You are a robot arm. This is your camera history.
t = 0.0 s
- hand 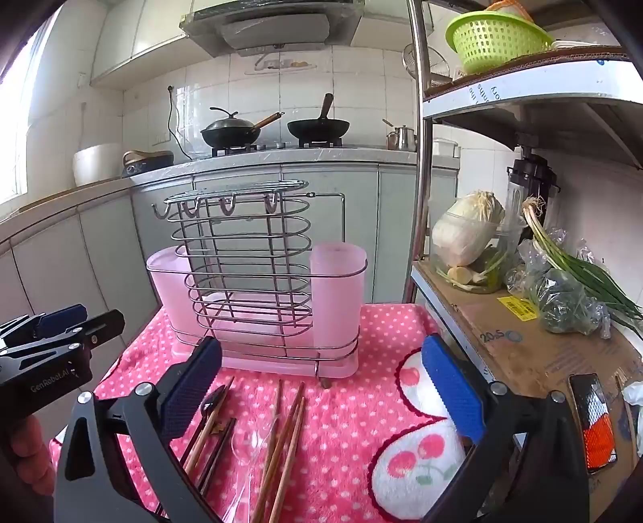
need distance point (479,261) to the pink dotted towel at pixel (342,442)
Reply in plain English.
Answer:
Point (479,261) and the pink dotted towel at pixel (342,442) are 41.5 cm apart.
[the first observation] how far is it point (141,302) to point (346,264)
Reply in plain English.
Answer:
Point (141,302) and point (346,264) sit about 127.6 cm from each other.
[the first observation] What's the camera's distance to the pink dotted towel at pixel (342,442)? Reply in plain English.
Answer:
The distance from the camera to the pink dotted towel at pixel (342,442) is 21.6 cm.
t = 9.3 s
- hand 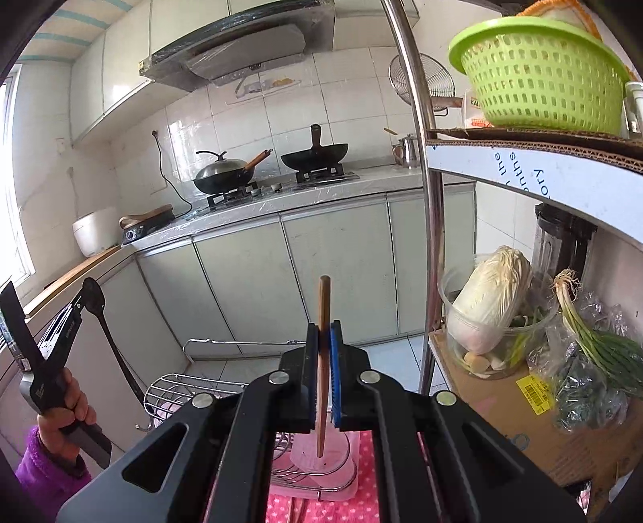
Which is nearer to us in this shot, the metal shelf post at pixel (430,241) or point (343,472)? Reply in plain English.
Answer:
Between the metal shelf post at pixel (430,241) and point (343,472), the one closer to the camera is point (343,472).
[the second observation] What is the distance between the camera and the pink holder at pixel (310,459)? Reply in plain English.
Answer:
The pink holder at pixel (310,459) lies at roughly 19.2 cm from the camera.
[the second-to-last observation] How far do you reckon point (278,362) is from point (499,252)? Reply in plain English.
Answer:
The real-world distance between point (278,362) and point (499,252) is approximately 45.9 cm.
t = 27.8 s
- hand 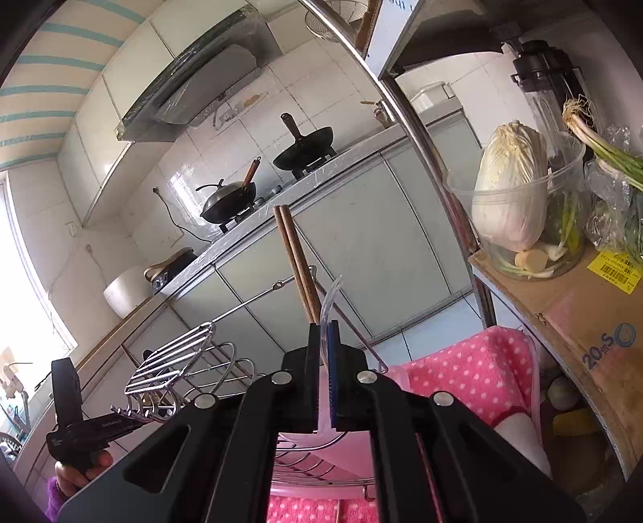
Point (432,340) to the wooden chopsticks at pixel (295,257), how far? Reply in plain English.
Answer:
From point (432,340) to the wooden chopsticks at pixel (295,257) it is 97.6 cm.
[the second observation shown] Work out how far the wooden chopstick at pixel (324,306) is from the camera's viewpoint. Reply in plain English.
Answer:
The depth of the wooden chopstick at pixel (324,306) is 11.4 cm.
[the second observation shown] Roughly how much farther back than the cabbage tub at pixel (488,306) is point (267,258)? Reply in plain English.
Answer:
Measured from the camera, point (267,258) sits behind the cabbage tub at pixel (488,306) by 63.8 cm.
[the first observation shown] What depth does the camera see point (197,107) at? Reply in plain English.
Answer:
From the lens, point (197,107) is about 123.7 cm away.
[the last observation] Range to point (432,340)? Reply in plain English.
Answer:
In camera coordinates, point (432,340) has a depth of 93.2 cm.
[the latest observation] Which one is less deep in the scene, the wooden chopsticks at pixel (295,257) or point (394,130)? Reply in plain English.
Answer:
From the camera's viewpoint, the closer of the wooden chopsticks at pixel (295,257) and point (394,130) is the wooden chopsticks at pixel (295,257).
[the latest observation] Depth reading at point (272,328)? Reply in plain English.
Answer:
The camera depth at point (272,328) is 108.7 cm.
